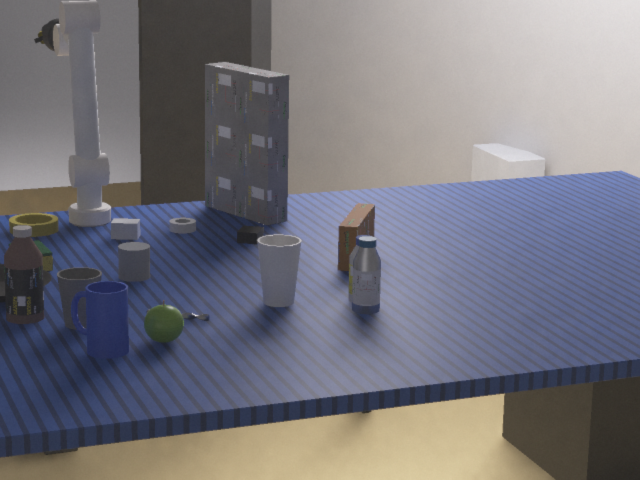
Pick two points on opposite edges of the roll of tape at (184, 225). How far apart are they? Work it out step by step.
Real size ≈ 5.3 cm
Endpoints: (169, 225), (195, 225)
Size in pixels = 195 - 169 = 26 px
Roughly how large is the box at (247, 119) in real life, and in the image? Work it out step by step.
Real size ≈ 32.0 cm
Endpoints: (247, 66), (247, 218)
Size in pixels = 218 - 66 = 152 px
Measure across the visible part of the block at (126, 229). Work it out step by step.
Real size ≈ 5.6 cm
Endpoints: (111, 229), (139, 229)
Size in pixels = 139 - 111 = 28 px
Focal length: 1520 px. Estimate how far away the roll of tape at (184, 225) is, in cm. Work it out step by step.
Distance = focal length * real size / size in pixels = 1520 * 5.3 / 26 = 309.8 cm
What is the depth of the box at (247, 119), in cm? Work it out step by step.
Distance = focal length * real size / size in pixels = 1520 * 32.0 / 152 = 320.0 cm
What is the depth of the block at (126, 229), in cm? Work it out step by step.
Distance = focal length * real size / size in pixels = 1520 * 5.6 / 28 = 304.0 cm
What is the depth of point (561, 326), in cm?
257.6
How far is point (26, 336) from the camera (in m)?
2.478
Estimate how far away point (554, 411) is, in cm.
418.9
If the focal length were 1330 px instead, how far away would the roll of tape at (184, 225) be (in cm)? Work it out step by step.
Distance = focal length * real size / size in pixels = 1330 * 5.3 / 26 = 271.1 cm
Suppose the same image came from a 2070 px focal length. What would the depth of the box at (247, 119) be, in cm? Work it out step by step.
Distance = focal length * real size / size in pixels = 2070 * 32.0 / 152 = 435.8 cm
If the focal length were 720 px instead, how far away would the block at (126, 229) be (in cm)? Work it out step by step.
Distance = focal length * real size / size in pixels = 720 * 5.6 / 28 = 144.0 cm
